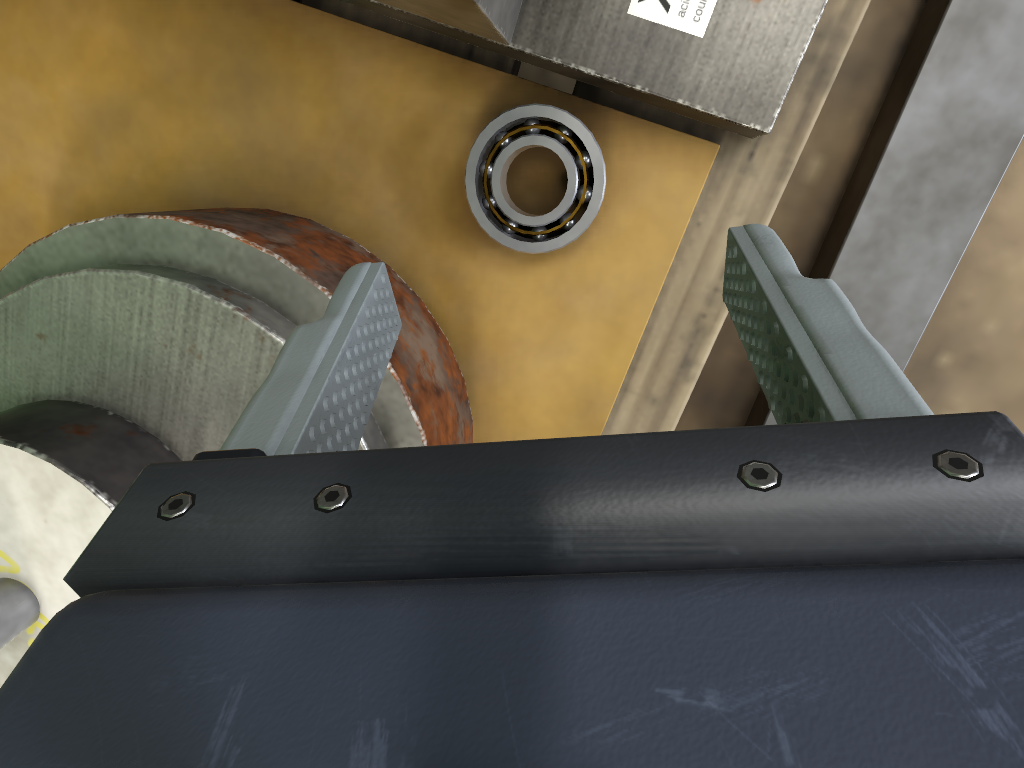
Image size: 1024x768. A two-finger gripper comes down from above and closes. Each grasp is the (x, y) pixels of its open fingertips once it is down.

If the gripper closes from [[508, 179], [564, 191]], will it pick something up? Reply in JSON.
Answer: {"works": false, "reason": "too_narrow"}

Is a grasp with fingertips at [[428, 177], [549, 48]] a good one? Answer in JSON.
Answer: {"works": false, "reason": "slips"}

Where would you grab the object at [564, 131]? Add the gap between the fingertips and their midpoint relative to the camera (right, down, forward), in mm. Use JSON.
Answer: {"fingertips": [[533, 266], [540, 85]], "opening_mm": 90, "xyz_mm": [13, -107, 324]}

